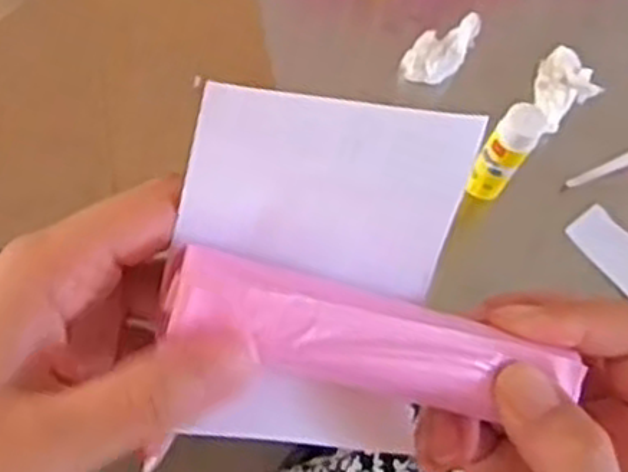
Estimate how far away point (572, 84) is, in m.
0.80
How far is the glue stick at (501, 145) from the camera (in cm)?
73.3
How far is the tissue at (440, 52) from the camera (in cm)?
82.3
